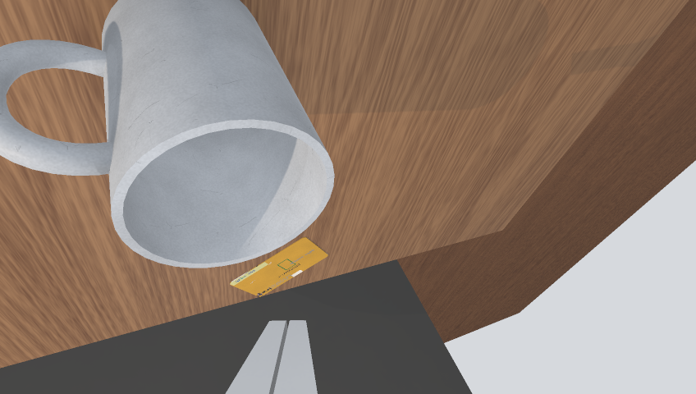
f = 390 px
the point at [657, 89] distance to camera: 84.5in
distance between the point at [109, 54] and the mug at [174, 101]: 2.4in
nearer the camera, the mug at [174, 101] or the card at [280, 268]: the mug
the point at [103, 112] vs the point at [583, 90] closest: the point at [103, 112]
